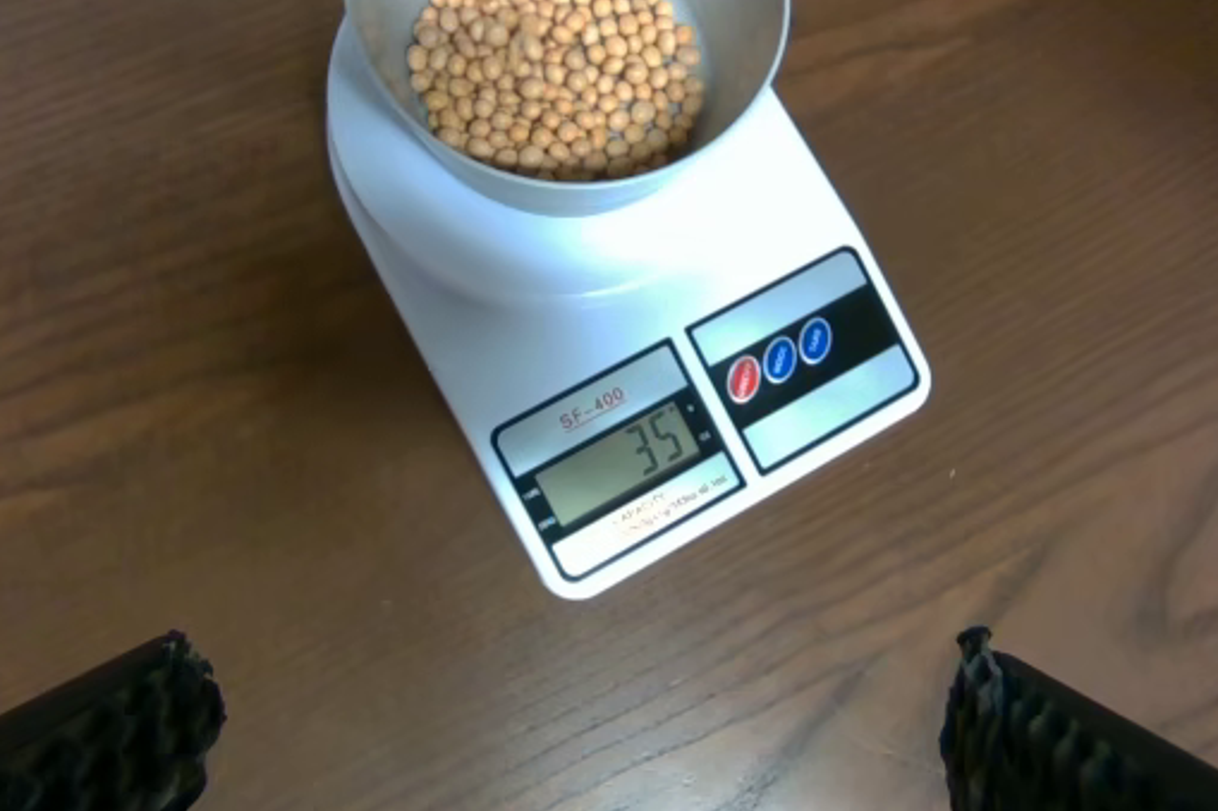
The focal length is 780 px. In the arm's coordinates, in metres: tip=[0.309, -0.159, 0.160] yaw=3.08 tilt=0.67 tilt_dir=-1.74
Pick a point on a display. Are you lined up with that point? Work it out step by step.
Display: at (647, 450)
Going straight down, the gripper lands at: (539, 624)
Error right in the image ≈ 0.034 m
Error up in the image ≈ 0.056 m
Image right, in the arm's axes = (cos(yaw), sin(yaw)) = (cos(3.08), sin(3.08)) = (-0.998, 0.062)
Image up, in the arm's axes = (-sin(yaw), cos(yaw)) = (-0.062, -0.998)
Move = error right * image right + error up * image up = 0.034 * (-0.998, 0.062) + 0.056 * (-0.062, -0.998) = (-0.037, -0.054) m
Target = tip + move = (0.309, -0.159) + (-0.037, -0.054) = (0.272, -0.213) m
Length of the move = sqrt((-0.037)^2 + (-0.054)^2) = 0.065 m
Lined up (within 0.02 m)? 0.065 >= 0.02, so no
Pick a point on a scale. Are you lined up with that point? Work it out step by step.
Scale: at (664, 338)
Going straight down, the gripper lands at: (539, 624)
Error right in the image ≈ 0.038 m
Error up in the image ≈ 0.093 m
Image right, in the arm's axes = (cos(yaw), sin(yaw)) = (cos(3.08), sin(3.08)) = (-0.998, 0.062)
Image up, in the arm's axes = (-sin(yaw), cos(yaw)) = (-0.062, -0.998)
Move = error right * image right + error up * image up = 0.038 * (-0.998, 0.062) + 0.093 * (-0.062, -0.998) = (-0.044, -0.090) m
Target = tip + move = (0.309, -0.159) + (-0.044, -0.090) = (0.265, -0.249) m
Length of the move = sqrt((-0.044)^2 + (-0.090)^2) = 0.100 m
Lined up (within 0.02 m)? 0.100 >= 0.02, so no
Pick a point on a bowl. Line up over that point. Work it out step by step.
Bowl: at (733, 37)
Going straight down, the gripper lands at: (539, 624)
Error right in the image ≈ 0.053 m
Error up in the image ≈ 0.177 m
Image right, in the arm's axes = (cos(yaw), sin(yaw)) = (cos(3.08), sin(3.08)) = (-0.998, 0.062)
Image up, in the arm's axes = (-sin(yaw), cos(yaw)) = (-0.062, -0.998)
Move = error right * image right + error up * image up = 0.053 * (-0.998, 0.062) + 0.177 * (-0.062, -0.998) = (-0.064, -0.173) m
Target = tip + move = (0.309, -0.159) + (-0.064, -0.173) = (0.245, -0.332) m
Length of the move = sqrt((-0.064)^2 + (-0.173)^2) = 0.184 m
Lined up to begin with (within 0.02 m)? 0.184 >= 0.02, so no
